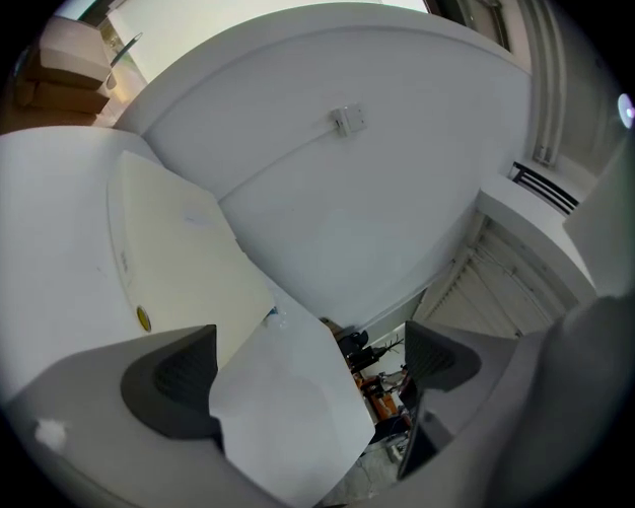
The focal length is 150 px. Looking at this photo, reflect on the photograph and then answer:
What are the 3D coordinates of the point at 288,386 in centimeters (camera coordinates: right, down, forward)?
(-6.2, 28.6, 26.5)

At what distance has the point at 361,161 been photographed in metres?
0.47

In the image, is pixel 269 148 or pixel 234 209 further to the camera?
pixel 234 209

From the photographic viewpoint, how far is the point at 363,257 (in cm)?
81.4

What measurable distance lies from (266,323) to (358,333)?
5.411 ft

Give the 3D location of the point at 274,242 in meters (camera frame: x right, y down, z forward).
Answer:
(-0.159, -0.041, 0.552)

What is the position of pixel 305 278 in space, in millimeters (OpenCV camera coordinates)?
(-58, 120, 746)

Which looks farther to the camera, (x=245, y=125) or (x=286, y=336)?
(x=286, y=336)

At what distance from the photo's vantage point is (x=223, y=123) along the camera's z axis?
0.27 m

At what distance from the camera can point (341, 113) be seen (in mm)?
335

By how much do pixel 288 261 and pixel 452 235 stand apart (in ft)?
4.96

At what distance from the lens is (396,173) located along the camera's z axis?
541 millimetres

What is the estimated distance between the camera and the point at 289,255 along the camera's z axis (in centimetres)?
61.6

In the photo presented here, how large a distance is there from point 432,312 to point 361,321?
3.27 m

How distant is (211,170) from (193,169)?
51 millimetres

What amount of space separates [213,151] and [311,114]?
277 mm

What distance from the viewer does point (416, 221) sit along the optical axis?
0.79 meters

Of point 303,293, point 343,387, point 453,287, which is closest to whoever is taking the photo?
point 343,387

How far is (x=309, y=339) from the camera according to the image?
537 mm

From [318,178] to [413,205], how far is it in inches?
21.43

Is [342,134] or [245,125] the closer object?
[245,125]

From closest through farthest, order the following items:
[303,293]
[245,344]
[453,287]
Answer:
[245,344], [303,293], [453,287]

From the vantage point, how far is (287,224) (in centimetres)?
52.5
